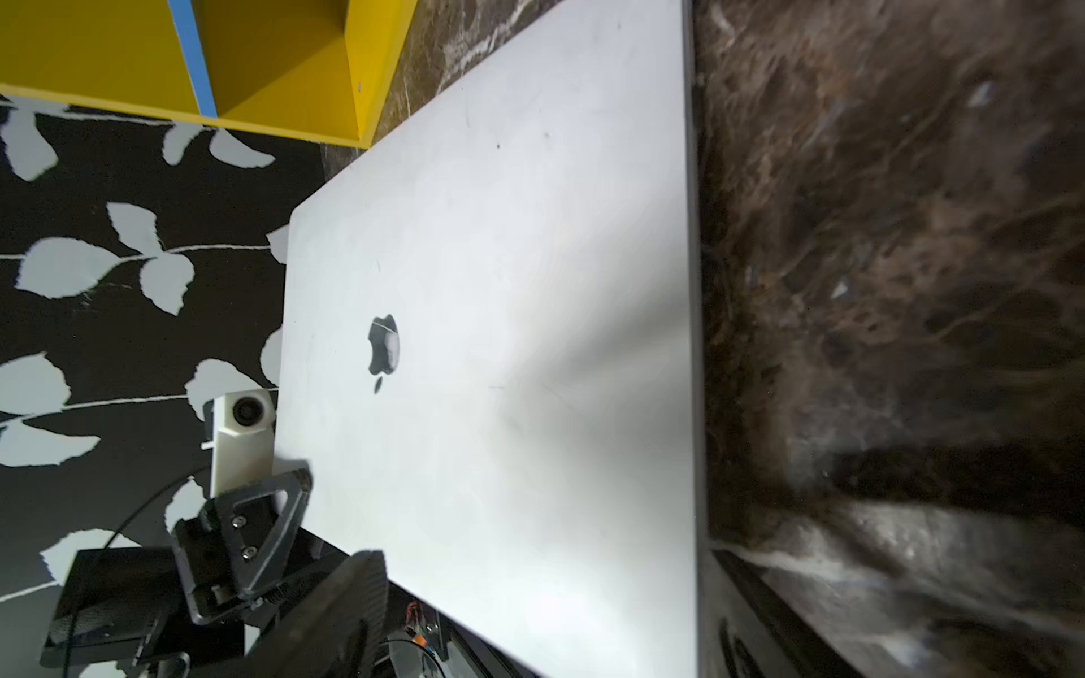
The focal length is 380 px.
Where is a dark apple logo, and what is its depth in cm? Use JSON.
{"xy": [382, 330], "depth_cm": 20.6}
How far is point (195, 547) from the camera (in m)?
0.242
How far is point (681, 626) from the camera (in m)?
0.096
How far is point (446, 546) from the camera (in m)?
0.159
